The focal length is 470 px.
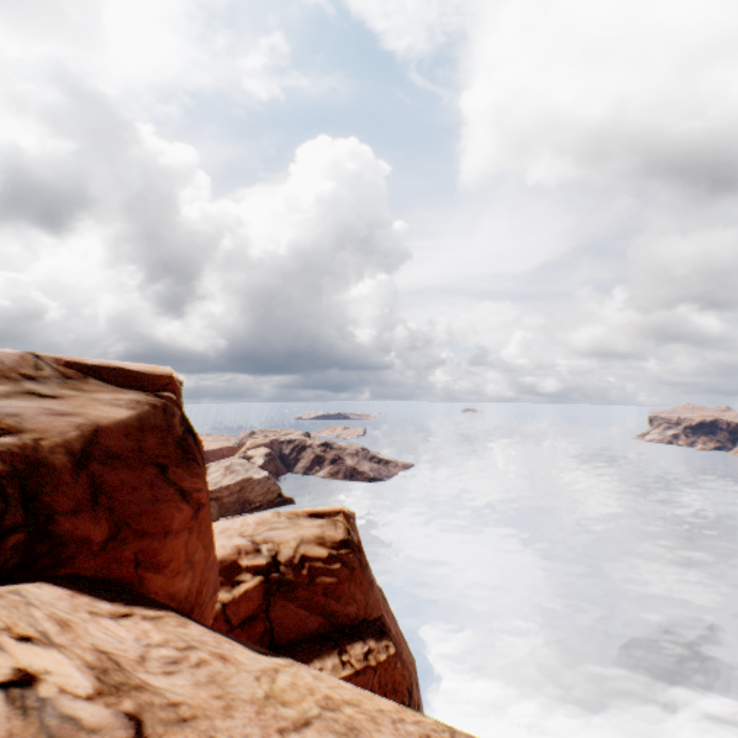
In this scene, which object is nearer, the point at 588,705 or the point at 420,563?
the point at 588,705

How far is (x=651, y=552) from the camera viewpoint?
237 ft

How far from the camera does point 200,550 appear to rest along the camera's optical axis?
10.1 metres

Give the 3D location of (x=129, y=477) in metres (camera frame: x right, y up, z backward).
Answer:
(-4.49, -2.07, -9.11)

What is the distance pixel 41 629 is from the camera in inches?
206

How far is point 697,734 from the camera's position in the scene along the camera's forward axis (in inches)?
1382

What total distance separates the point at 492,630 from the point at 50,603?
54.8 meters

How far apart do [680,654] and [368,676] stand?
141ft

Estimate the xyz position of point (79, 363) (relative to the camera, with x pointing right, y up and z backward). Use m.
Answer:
(-6.48, 0.10, -10.97)

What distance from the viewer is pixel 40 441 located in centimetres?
807

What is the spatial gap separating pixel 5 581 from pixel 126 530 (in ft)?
6.23

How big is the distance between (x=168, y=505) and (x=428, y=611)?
54.1 m

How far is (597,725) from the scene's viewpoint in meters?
36.4

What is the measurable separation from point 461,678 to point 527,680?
239 inches

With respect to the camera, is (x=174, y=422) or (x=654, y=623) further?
(x=654, y=623)

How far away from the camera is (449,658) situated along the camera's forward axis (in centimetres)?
4599

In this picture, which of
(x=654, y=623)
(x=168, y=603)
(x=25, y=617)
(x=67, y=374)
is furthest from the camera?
(x=654, y=623)

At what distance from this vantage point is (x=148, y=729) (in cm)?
459

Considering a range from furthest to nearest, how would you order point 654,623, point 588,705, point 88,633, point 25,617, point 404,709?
1. point 654,623
2. point 588,705
3. point 404,709
4. point 88,633
5. point 25,617

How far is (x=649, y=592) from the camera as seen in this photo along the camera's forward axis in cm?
5853

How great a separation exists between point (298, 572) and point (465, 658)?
3215cm

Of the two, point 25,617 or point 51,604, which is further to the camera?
point 51,604

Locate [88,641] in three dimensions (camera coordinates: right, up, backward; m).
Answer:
(-3.18, -3.12, -5.53)
